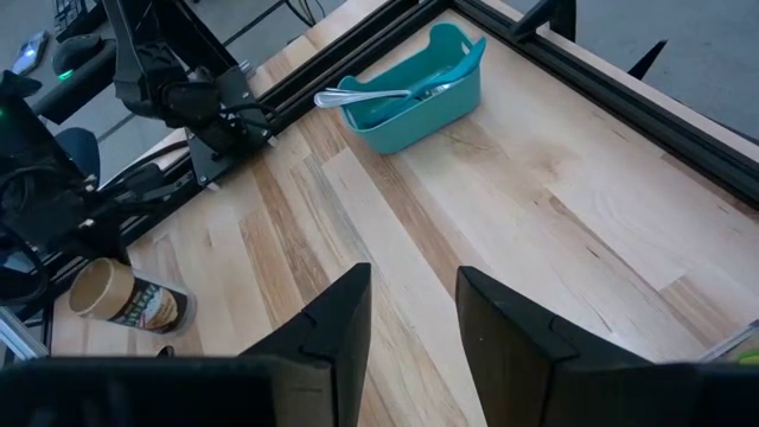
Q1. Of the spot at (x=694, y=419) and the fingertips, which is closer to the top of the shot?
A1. the fingertips

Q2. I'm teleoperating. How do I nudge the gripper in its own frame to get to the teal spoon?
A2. 5.8 cm right, 4.8 cm up, 33.1 cm forward

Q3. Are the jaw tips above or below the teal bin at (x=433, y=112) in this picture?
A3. below

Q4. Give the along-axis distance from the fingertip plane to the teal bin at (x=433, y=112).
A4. 32.5 cm

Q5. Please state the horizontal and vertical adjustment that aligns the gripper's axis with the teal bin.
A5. 4.5 cm right, 1.4 cm up

